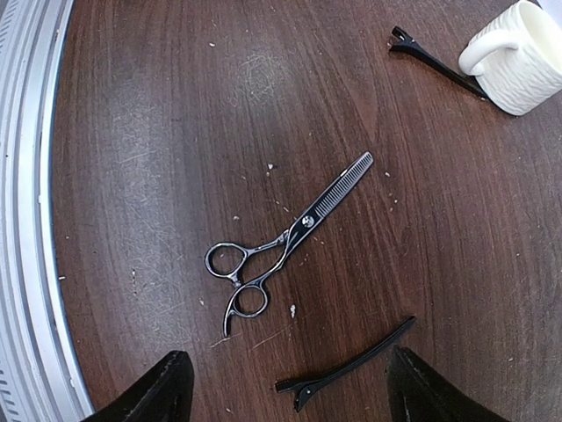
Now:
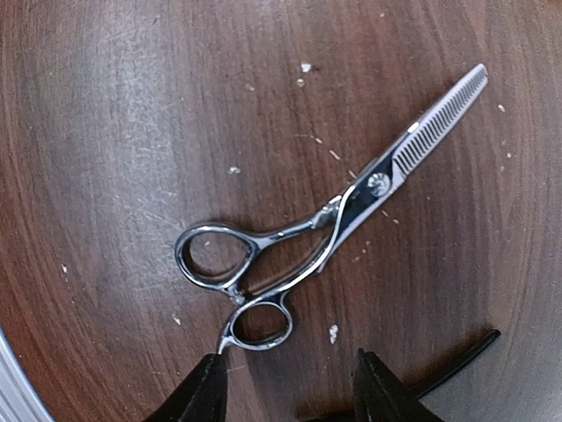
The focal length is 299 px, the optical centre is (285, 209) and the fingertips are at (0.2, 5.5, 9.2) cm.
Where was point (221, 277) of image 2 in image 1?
[228, 271]
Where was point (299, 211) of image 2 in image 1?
[268, 238]
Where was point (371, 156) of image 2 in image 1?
[304, 208]
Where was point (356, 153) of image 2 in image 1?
[297, 207]
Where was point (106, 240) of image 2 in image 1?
[164, 255]
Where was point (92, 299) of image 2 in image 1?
[149, 292]
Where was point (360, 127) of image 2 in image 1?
[298, 194]
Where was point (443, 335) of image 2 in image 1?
[368, 316]
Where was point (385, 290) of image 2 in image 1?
[320, 283]
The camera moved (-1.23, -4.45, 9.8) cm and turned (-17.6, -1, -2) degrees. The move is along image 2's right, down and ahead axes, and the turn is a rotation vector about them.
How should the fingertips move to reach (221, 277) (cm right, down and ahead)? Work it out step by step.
Same point in image 1: (228, 271)
Lens distortion: small
With the camera's turn undone = (228, 271) rotated by (17.6, 1, 2) degrees = (234, 176)
Shift in y = 176 − 277 = -101 px
Pixels from centre = 176 − 209 = -33 px
Depth = (focal length × move down − pixels from centre × move ahead) ÷ shift = (299 × (-4.45) − (-33) × 9.8) ÷ (-101) = (-1330.55 − (-323.4)) ÷ (-101) = -1007.15 ÷ (-101) = 10.0 cm
Right of the camera = (x − centre x) × depth ÷ focal length = (221 − 285) × 10.0 ÷ 299 = -2.1 cm
Down from the camera = (y − centre y) × depth ÷ focal length = (277 − 209) × 10.0 ÷ 299 = 2.3 cm
Offset = (right, down, depth) − fingertips = (-2.1, 2.3, 10.0) − (0.2, 5.5, 9.2) = (-2.3, -3.2, 0.8) cm
Is that point where the fingertips would close? no
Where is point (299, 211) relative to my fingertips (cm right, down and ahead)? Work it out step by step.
Same point in image 1: (268, 238)
Lens distortion: small
With the camera's turn undone = (268, 238) rotated by (17.6, 1, 2) degrees = (274, 145)
Shift in y = 145 − 211 = -66 px
Pixels from centre = 145 − 209 = -64 px
Depth = (focal length × move down − pixels from centre × move ahead) ÷ shift = (299 × (-4.45) − (-64) × 9.8) ÷ (-66) = (-1330.55 − (-627.2)) ÷ (-66) = -703.35 ÷ (-66) = 10.7 cm
Right of the camera = (x − centre x) × depth ÷ focal length = (299 − 285) × 10.7 ÷ 299 = 0.5 cm
Down from the camera = (y − centre y) × depth ÷ focal length = (211 − 209) × 10.7 ÷ 299 = 0.1 cm
Offset = (right, down, depth) − fingertips = (0.5, 0.1, 10.7) − (0.2, 5.5, 9.2) = (0.3, -5.4, 1.5) cm
Is that point where the fingertips would close? no
